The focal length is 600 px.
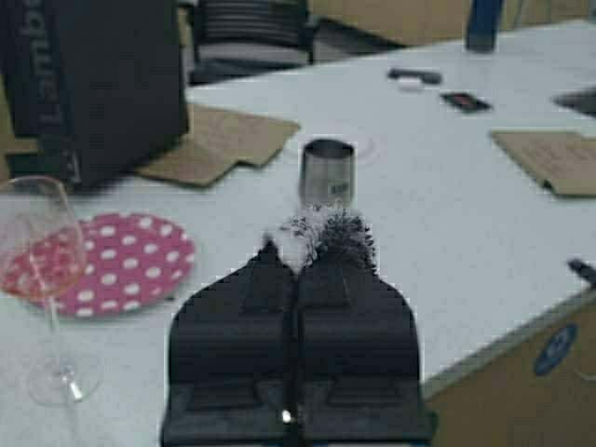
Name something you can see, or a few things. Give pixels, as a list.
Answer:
- cloth (328, 236)

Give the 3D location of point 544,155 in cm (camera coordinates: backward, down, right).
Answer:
(-105.6, -9.2, 39.4)

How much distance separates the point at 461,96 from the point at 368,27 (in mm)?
3368

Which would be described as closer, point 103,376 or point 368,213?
point 103,376

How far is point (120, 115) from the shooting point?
2.848ft

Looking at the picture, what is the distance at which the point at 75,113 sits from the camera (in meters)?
0.789

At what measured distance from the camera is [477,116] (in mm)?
1229

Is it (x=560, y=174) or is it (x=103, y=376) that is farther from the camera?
(x=560, y=174)

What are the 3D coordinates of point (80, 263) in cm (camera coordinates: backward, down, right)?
(-50.6, 4.8, -20.8)

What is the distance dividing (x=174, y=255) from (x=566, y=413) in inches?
29.71

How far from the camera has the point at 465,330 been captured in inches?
26.26

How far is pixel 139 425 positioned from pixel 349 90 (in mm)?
931

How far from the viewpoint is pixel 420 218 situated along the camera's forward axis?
0.868 meters

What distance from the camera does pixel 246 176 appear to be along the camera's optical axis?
95.0 centimetres

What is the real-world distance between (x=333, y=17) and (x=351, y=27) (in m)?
0.172

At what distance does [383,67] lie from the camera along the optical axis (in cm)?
147.0

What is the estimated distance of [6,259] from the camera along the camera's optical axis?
1.490 ft
